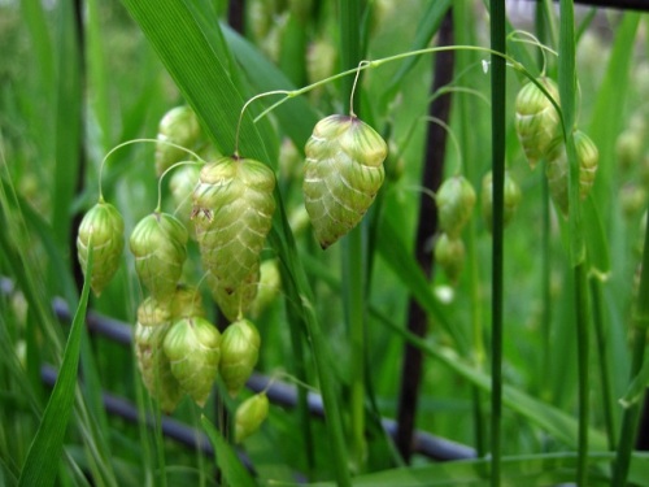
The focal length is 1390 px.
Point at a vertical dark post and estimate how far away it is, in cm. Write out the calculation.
Pixel: (423, 235)
Endpoints: (404, 457), (451, 9)
Span in the image = √((451 − 404)² + (457 − 9)²) = 450 px
Physical span ≈ 8.0 cm
Distance = focal length × physical span / span in the image = 1390 × 8.0 / 450 = 24.7 cm
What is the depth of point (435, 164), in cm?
24.4
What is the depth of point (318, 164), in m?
0.154
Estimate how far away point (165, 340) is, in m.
0.172
